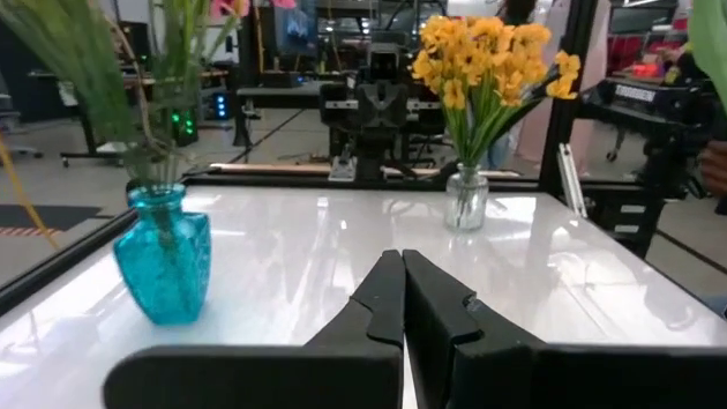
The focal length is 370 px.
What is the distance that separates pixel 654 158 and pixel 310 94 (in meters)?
1.200

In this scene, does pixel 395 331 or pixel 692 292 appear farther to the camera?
pixel 692 292

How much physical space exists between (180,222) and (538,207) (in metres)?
0.577

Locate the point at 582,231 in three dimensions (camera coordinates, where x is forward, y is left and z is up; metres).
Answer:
(0.573, -0.339, -0.042)

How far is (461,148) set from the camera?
21.49 inches

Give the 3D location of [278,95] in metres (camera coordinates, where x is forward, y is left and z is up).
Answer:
(1.528, 0.345, 0.443)

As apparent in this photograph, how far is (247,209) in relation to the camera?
2.020ft

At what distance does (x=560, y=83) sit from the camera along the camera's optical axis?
383 mm

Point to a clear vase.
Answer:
[466,198]

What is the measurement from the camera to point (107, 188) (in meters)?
2.982

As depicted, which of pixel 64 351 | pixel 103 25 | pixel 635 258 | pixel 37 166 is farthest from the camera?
pixel 37 166

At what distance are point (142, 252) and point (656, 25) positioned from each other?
6.037 meters

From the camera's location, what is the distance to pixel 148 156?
12.42 inches

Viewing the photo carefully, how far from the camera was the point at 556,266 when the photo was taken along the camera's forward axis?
473mm

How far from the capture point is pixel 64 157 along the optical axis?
11.915 feet

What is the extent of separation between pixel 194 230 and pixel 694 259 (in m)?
3.053

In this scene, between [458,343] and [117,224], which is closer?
[458,343]

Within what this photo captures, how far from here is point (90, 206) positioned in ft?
8.730
